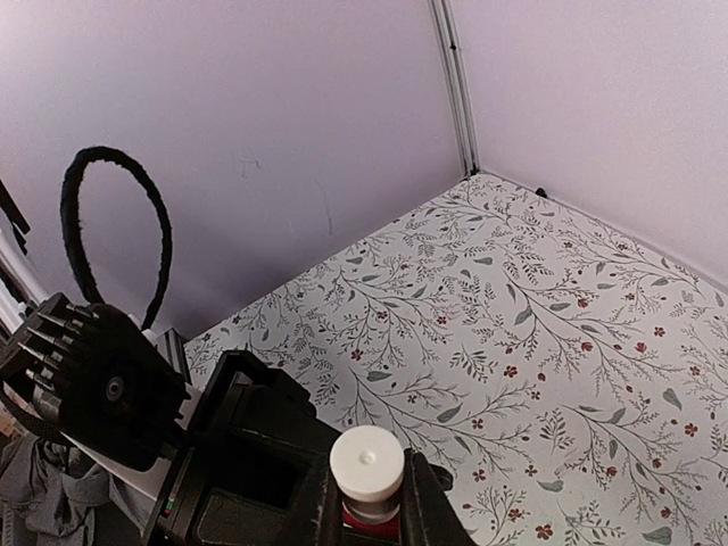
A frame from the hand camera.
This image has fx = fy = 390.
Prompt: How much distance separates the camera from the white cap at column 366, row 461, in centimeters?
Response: Somewhere near 7.1 centimeters.

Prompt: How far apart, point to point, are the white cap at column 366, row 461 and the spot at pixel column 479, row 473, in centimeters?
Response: Best guess: 35.3 centimeters.

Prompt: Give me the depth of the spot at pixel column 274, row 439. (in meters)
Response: The camera is 0.127 meters from the spot at pixel column 274, row 439.

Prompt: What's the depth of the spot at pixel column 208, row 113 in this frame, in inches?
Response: Roughly 21.9 inches from the viewpoint.

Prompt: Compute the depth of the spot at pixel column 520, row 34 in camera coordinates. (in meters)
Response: The depth is 0.536 meters.

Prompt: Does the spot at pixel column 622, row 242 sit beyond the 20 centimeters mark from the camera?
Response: yep

